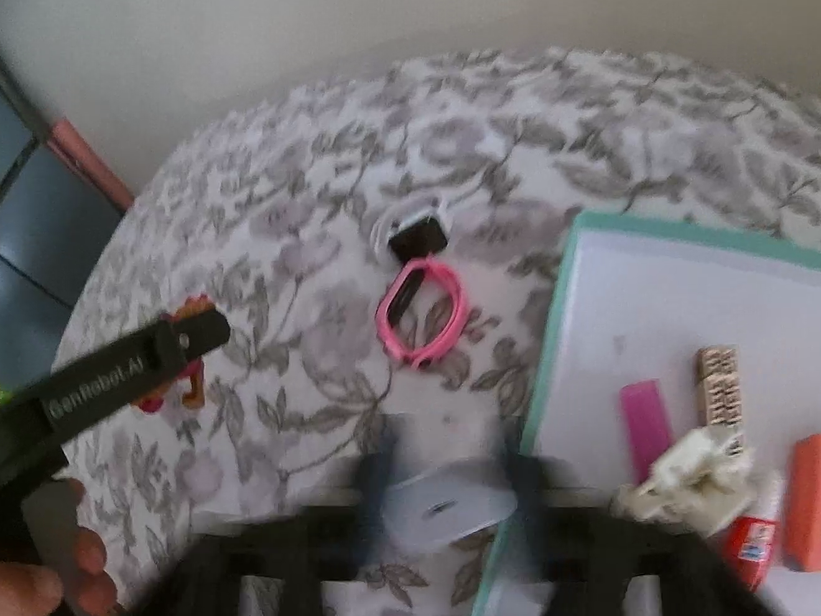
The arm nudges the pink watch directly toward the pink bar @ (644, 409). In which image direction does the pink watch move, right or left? Right
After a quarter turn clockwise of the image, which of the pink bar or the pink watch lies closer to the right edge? The pink watch
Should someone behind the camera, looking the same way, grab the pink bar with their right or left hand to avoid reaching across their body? Right
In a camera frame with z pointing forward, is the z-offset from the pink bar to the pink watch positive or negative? Positive
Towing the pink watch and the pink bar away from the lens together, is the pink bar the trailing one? Yes
